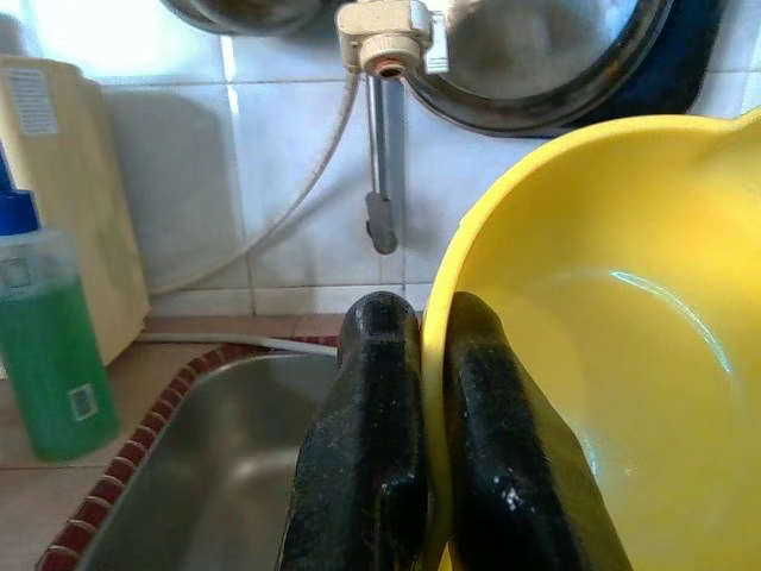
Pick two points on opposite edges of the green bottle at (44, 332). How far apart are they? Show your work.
Physical size ≈ 20.4 cm
Endpoints: (8, 189), (77, 457)
Size in pixels = √((77 − 8)² + (457 − 189)²) = 277 px
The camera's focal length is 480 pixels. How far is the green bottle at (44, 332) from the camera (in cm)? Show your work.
Distance from the camera = focal length × physical size / size in pixels = 480 × 20.4 / 277 = 35.4 cm
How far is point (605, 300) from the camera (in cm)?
13.9
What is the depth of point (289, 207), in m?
0.531
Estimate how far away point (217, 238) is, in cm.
57.5
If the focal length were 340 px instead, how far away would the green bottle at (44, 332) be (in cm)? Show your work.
Distance from the camera = focal length × physical size / size in pixels = 340 × 20.4 / 277 = 25.0 cm
